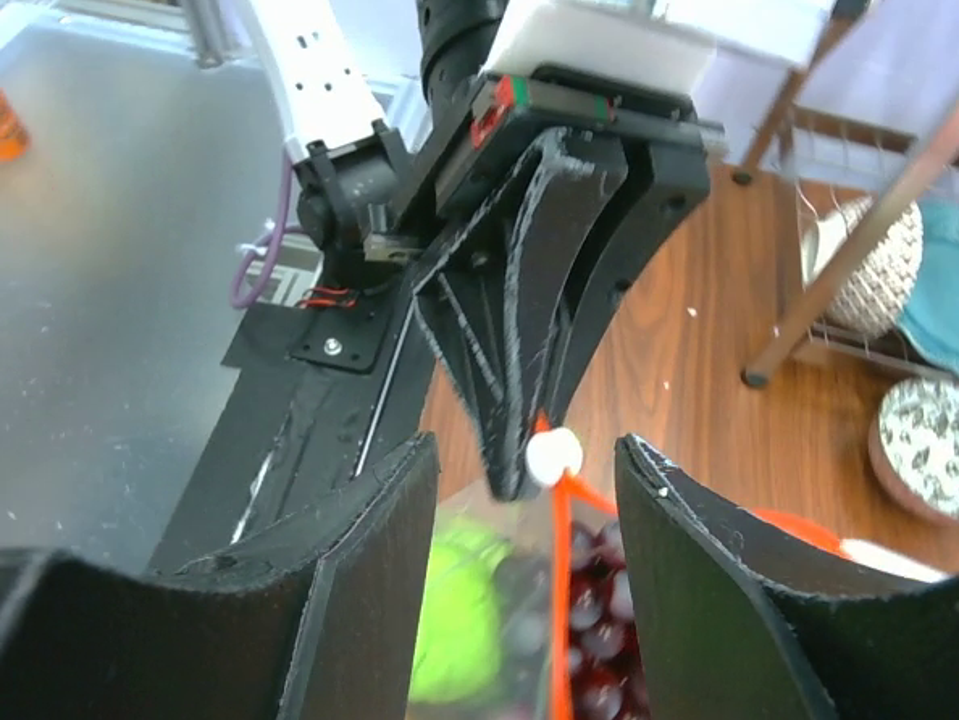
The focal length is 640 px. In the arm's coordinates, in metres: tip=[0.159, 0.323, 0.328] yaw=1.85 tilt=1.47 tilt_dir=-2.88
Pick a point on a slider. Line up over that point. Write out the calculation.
Slider: pixel (554, 452)
Going straight down, the gripper lands at: (469, 665)
Error right in the picture ≈ 0.014 m
Error up in the picture ≈ 0.019 m
Picture right, in the arm's axes = (cos(yaw), sin(yaw)) = (cos(1.85), sin(1.85)) = (-0.276, 0.961)
Picture up, in the arm's axes = (-sin(yaw), cos(yaw)) = (-0.961, -0.276)
Move = error right * picture right + error up * picture up = 0.014 * (-0.276, 0.961) + 0.019 * (-0.961, -0.276) = (-0.022, 0.008) m
New position = tip + move = (0.159, 0.323) + (-0.022, 0.008) = (0.137, 0.331) m
Length of the move = sqrt((-0.022)^2 + 0.008^2) = 0.023 m
Lined up before the move (within 0.02 m)? 0.023 >= 0.02, so no
